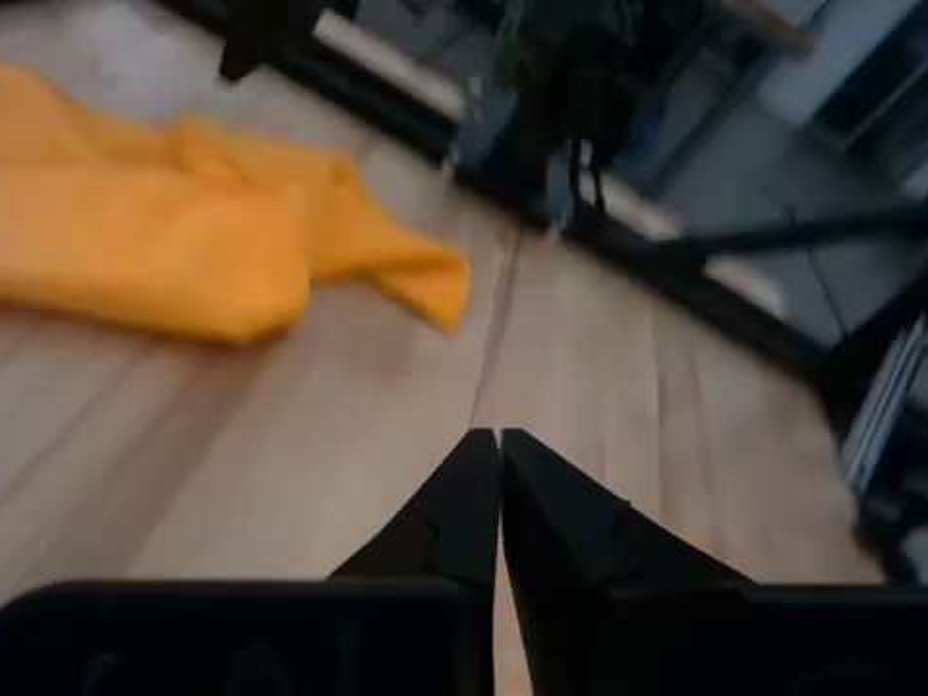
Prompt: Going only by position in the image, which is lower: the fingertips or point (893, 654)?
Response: In the image, point (893, 654) appears lower than the fingertips.

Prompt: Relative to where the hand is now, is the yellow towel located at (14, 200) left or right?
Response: Looks like left.

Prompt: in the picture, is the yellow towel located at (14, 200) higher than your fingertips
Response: Yes.

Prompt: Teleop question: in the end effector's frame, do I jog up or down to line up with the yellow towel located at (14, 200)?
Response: Move up.

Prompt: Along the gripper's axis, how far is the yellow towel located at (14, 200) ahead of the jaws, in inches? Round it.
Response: It's 7in.

